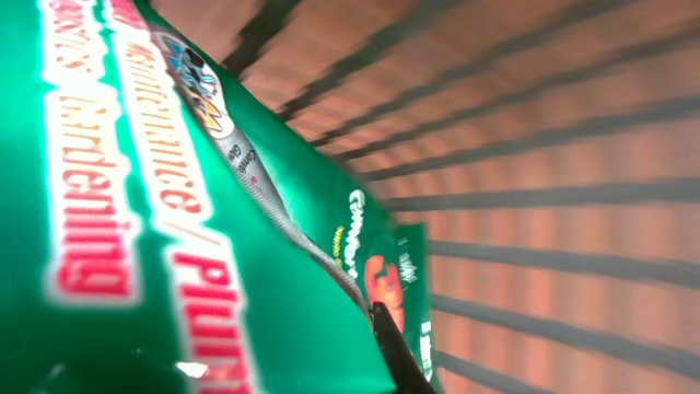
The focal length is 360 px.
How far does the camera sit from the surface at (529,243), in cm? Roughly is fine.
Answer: The depth is 18 cm.
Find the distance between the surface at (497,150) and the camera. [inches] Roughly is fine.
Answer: Looks like 7 in.
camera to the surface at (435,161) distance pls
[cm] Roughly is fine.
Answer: I'd say 21 cm.
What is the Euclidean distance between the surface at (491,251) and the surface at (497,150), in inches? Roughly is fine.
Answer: Straight line: 2 in.
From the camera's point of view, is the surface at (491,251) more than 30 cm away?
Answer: no
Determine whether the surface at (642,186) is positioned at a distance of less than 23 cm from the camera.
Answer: yes
